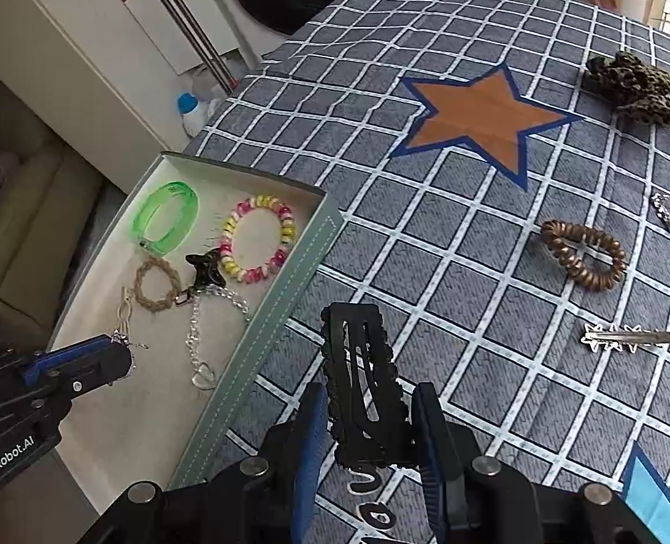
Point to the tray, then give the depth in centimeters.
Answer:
[280, 300], 23.3 centimeters

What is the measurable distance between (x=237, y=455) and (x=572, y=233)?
26.3 cm

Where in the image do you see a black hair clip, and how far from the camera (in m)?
[362,379], 0.129 m

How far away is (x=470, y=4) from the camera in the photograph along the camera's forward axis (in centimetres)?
36.2

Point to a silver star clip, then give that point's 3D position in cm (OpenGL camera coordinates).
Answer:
(626,338), at (17.0, -3.6, -17.0)

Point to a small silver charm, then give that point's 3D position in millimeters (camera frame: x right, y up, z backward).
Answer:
(666,214), at (235, 48, -191)

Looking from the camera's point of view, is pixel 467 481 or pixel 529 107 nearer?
pixel 467 481

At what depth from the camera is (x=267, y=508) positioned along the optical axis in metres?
0.066

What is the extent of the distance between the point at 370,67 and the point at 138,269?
0.953 feet

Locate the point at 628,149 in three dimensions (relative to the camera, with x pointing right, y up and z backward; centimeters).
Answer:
(23.1, 10.5, -22.4)

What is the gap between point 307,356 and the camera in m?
0.236

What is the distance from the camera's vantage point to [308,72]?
36.1cm

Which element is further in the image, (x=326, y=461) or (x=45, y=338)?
(x=45, y=338)

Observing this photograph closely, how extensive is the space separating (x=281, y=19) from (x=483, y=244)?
1013 millimetres

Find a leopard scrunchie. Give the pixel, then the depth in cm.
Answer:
(632,88), 20.9 cm

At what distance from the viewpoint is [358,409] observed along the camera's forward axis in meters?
0.118

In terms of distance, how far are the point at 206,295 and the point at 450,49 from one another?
329 mm

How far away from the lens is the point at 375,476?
19.2 centimetres

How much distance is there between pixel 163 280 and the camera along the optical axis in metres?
0.300

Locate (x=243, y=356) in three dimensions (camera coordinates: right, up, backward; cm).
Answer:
(-5.5, -5.0, -21.9)

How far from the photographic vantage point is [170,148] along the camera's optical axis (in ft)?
3.272

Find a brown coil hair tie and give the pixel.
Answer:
[583,254]

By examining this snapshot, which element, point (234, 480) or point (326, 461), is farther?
point (326, 461)
